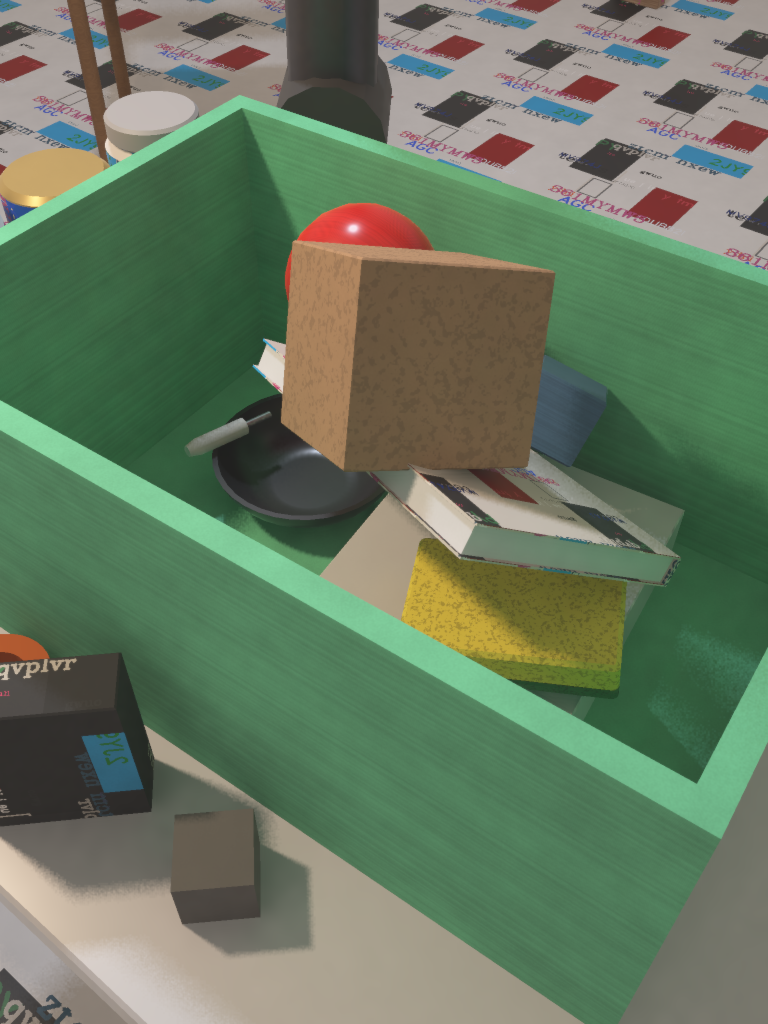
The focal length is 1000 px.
Which lies at a shorter distance from the camera: the plug at x=223, y=435 or the box at x=413, y=356? Answer in a sentence.
Between the plug at x=223, y=435 and the box at x=413, y=356, the lens is nearest to the box.
Which one's further back, the point at x=106, y=99 or the sponge at x=521, y=620? Answer in a sentence.
Measured from the camera, the farther of the point at x=106, y=99 and the sponge at x=521, y=620 is the point at x=106, y=99.
Measure how far the plug at x=223, y=435 and the sponge at x=521, y=620 are from each other. A rough figure will do. Answer in a sentence.
Going straight from the plug at x=223, y=435 to the sponge at x=521, y=620 covers 215 mm.
I'm checking: the cube at x=565, y=411 further than 200 mm from the camera?
Yep.
Would you say the point at x=539, y=938 lies more than 160 mm from where the camera is?
Yep.
Give me the range from the camera to the point at x=565, y=25. A rough figure will do. Answer in a sentence.
The camera sees the point at x=565, y=25 at a depth of 2602 mm.
Using depth, how far is the cube at x=565, y=411 from the box at x=413, y=356? A rough figure will do. Answer in a sentence.
A string stretched from the cube at x=565, y=411 to the box at x=413, y=356 would measure 146 mm.
How far into the scene is the point at x=559, y=998, counting from the camera? A rough figure will do. Answer in a sentence.
The camera's distance to the point at x=559, y=998 comes out to 384 mm.
